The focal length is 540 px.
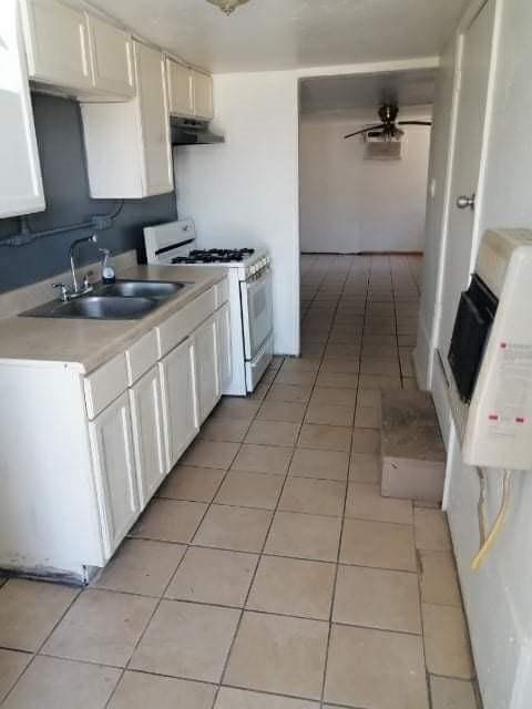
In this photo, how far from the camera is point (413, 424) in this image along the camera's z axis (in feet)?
8.59

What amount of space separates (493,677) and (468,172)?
6.15 feet

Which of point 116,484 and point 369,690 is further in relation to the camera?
point 116,484

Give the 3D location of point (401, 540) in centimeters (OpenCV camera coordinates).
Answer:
(55, 75, 218)

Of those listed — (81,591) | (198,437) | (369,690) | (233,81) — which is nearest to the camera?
(369,690)

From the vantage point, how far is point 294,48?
2980 millimetres

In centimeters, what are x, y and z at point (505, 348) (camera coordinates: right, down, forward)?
(47, -1, 105)

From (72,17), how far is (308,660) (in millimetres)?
2467

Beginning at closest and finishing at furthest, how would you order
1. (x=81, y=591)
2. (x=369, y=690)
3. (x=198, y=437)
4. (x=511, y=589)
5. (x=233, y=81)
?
(x=511, y=589)
(x=369, y=690)
(x=81, y=591)
(x=198, y=437)
(x=233, y=81)

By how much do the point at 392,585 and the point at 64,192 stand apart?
230 centimetres

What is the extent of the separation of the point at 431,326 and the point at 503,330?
2.31 meters

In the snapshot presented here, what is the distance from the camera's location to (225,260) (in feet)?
11.2

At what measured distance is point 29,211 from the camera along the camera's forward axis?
1920 millimetres

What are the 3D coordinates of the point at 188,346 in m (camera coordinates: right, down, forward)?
(-0.39, -0.04, 2.69)

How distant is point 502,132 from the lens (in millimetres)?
1696

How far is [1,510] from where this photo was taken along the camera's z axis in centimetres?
195

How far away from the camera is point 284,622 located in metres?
1.79

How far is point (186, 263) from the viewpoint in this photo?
350cm

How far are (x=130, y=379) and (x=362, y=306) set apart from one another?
4080mm

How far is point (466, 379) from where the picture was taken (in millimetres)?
1225

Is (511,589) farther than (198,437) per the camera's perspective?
No

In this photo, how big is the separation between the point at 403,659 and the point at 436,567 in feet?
1.47

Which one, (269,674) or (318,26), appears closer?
(269,674)
